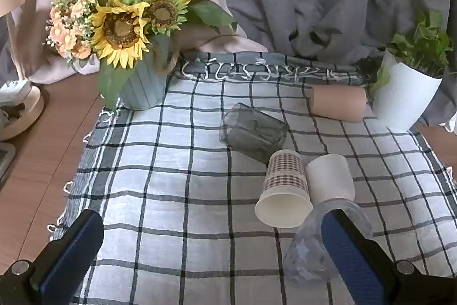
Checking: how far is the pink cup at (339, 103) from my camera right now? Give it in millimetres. 460 mm.
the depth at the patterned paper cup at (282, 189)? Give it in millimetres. 298 mm.
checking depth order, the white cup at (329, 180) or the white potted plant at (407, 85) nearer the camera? The white cup.
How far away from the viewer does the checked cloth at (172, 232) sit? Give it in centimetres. 32.6 cm.
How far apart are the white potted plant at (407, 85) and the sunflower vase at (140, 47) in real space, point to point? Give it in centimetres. 47.2 cm.
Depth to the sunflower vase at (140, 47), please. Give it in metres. 0.330 m.
